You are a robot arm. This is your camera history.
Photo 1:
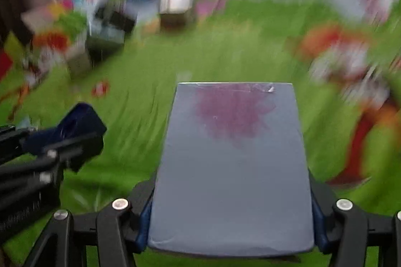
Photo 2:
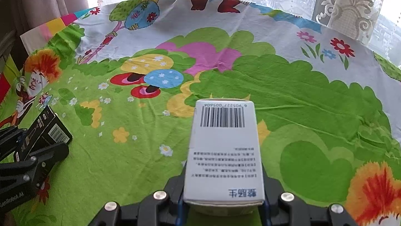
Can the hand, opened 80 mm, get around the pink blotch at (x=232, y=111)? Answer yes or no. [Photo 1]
Yes

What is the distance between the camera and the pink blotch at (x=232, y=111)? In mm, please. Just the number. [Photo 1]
106

